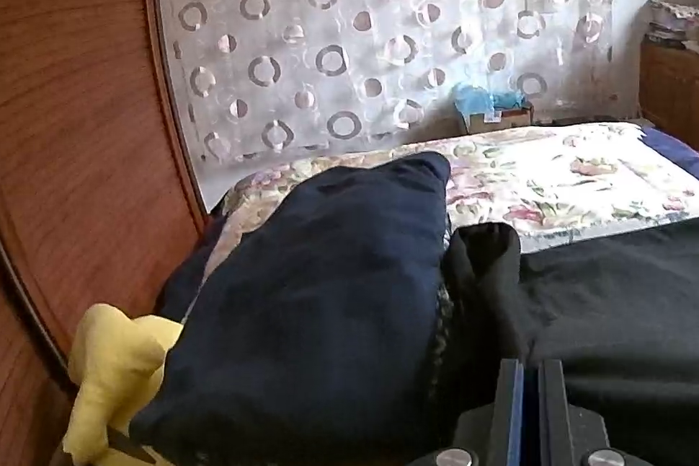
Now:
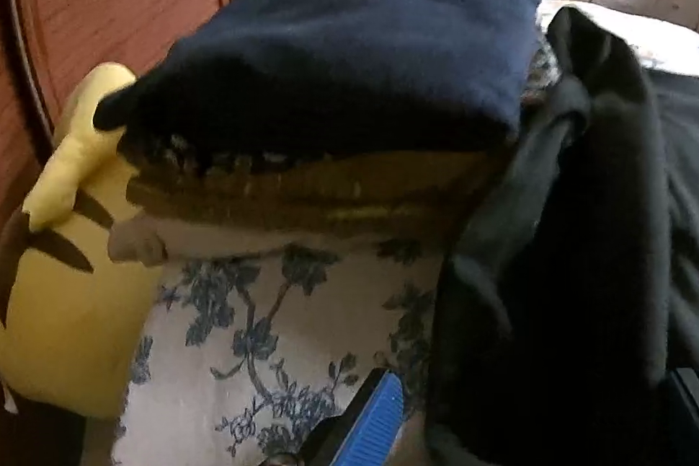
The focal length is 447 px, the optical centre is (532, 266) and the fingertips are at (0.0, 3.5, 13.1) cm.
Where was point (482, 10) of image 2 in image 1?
[387, 317]
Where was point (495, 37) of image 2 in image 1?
[398, 355]
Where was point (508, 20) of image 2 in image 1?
[408, 321]
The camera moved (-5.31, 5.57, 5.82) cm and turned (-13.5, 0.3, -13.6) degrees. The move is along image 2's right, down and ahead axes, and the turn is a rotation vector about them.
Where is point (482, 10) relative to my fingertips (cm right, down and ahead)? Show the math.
Same point in image 1: (387, 317)
Lens distortion: too large to triangulate
Estimated depth ≈ 15.4 cm
Right of the camera ≈ -1.9 cm
Down from the camera ≈ -10.0 cm
Offset = (right, down, depth) − fingertips = (-1.9, -10.0, 15.4) − (0.0, 3.5, 13.1) = (-1.9, -13.5, 2.3) cm
Would the fingertips close on that exact spot? no
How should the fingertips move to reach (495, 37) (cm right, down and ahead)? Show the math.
Same point in image 1: (398, 355)
Lens distortion: too large to triangulate
Estimated depth ≈ 14.3 cm
Right of the camera ≈ -1.3 cm
Down from the camera ≈ -8.1 cm
Offset = (right, down, depth) − fingertips = (-1.3, -8.1, 14.3) − (0.0, 3.5, 13.1) = (-1.3, -11.6, 1.2) cm
Would the fingertips close on that exact spot? no
